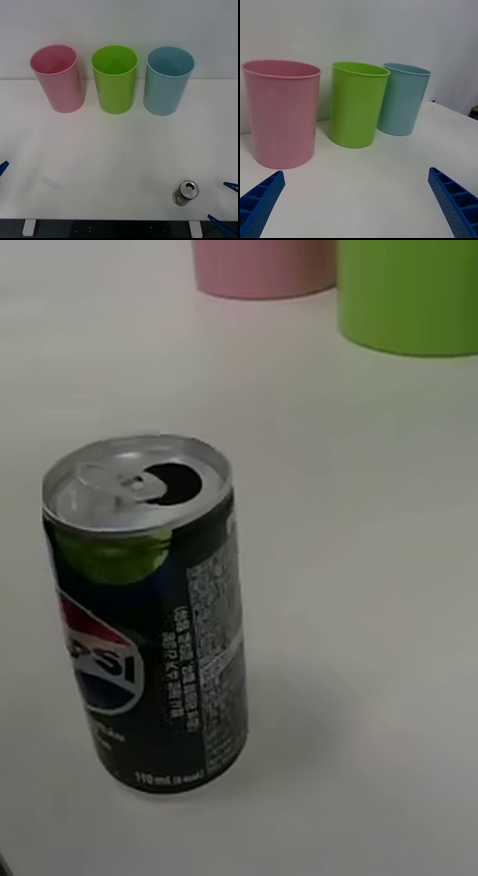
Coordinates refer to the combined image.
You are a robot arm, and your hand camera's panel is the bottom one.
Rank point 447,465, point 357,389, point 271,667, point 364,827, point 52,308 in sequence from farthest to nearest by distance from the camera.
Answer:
point 52,308 → point 357,389 → point 447,465 → point 271,667 → point 364,827

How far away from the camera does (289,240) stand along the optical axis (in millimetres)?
645

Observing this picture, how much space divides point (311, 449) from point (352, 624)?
155 mm

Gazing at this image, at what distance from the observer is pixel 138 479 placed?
0.20m

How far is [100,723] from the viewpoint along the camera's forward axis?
22.5 cm

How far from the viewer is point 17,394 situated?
0.51 m

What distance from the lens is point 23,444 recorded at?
1.464ft

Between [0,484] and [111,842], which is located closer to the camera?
[111,842]

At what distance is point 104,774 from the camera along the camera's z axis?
24.3 centimetres

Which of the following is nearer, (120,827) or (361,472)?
(120,827)

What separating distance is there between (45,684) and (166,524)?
0.13 m

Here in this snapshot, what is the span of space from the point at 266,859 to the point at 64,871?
0.06 m

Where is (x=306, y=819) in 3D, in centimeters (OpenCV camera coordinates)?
(2.0, 7.9, 22.5)

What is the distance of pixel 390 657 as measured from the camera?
28.0 centimetres

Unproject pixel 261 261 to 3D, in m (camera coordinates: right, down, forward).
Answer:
(0.021, -0.279, 0.656)

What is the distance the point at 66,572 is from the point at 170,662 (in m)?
0.04

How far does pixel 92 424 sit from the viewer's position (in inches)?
18.29
